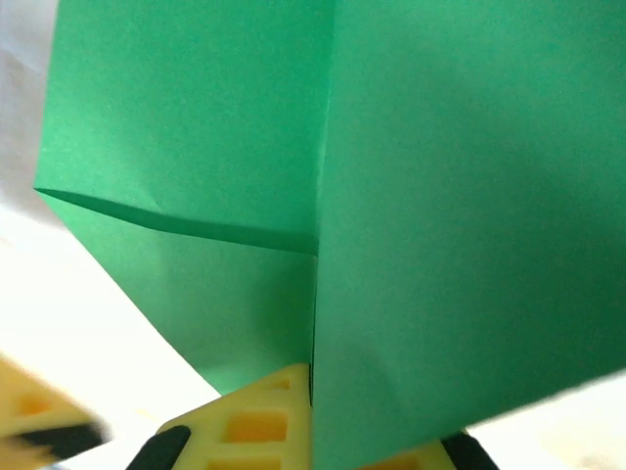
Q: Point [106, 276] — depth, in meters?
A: 0.167 meters.
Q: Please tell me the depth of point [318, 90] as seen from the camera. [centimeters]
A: 6.7 centimeters.
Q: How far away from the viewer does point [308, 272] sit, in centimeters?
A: 8.0 centimeters.
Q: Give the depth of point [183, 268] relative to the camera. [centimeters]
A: 7.5 centimeters.
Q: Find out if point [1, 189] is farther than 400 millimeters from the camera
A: Nope.
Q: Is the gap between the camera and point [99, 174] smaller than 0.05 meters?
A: Nope.
